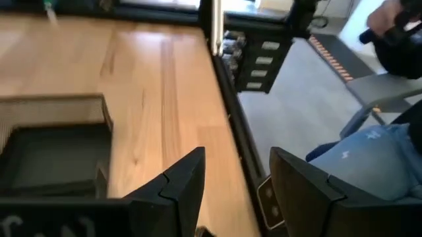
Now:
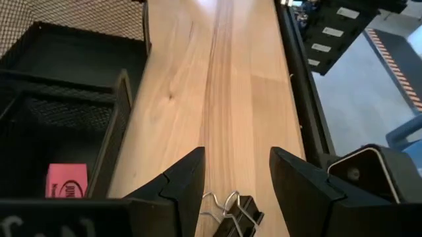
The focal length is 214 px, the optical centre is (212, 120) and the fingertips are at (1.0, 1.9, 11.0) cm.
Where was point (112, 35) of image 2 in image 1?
[78, 123]
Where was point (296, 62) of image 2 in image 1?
[230, 104]
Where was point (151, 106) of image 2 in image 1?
[122, 175]
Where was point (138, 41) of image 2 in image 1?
[101, 123]
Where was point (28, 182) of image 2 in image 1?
out of view
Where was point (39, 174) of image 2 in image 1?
out of view
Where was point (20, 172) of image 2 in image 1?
out of view
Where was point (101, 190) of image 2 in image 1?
out of view
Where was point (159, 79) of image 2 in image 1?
[124, 150]
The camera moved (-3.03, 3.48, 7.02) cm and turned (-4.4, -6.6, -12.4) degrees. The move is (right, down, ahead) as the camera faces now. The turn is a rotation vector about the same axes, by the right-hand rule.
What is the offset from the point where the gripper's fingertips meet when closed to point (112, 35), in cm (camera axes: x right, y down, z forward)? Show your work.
Same point in image 1: (78, 123)
Lens distortion: small
Without the rotation = (78, 123) rotated by (4.4, 6.6, 12.4) degrees = (113, 82)
Disparity in y = 82 - 35 = 47 px
Pixels from centre = 82 - 120 = -38 px
Depth = (focal length · move down - pixels from centre · move ahead) / disparity = (214 · 3.48 - (-38) · 7.02) / 47 = (744.72 - (-266.76)) / 47 = 1011.48 / 47 = 21.5 cm
Right of the camera ≈ -10.2 cm
Down from the camera ≈ -8.6 cm
From the fingertips = (right, down, depth) - fingertips = (-10.2, -8.6, 21.5) - (1.0, 1.9, 11.0) = (-11.2, -10.5, 10.5) cm
Would closing now pinch that exact spot? no
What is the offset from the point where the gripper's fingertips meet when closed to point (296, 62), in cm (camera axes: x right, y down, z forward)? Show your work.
Same point in image 1: (230, 104)
Lens distortion: small
Without the rotation = (230, 104) rotated by (4.4, 6.6, 12.4) degrees = (260, 94)
Disparity in x = 260 - 296 = -36 px
Pixels from centre = 260 - 212 = 48 px
Depth = (focal length · move right - pixels from centre · move ahead) / disparity = (214 · (-3.03) - 48 · 7.02) / (-36) = (-648.42 - 336.96) / (-36) = -985.38 / (-36) = 27.4 cm
Right of the camera ≈ 10.7 cm
Down from the camera ≈ -7.6 cm
From the fingertips = (right, down, depth) - fingertips = (10.7, -7.6, 27.4) - (1.0, 1.9, 11.0) = (9.7, -9.5, 16.4) cm
Would closing now pinch that exact spot? no
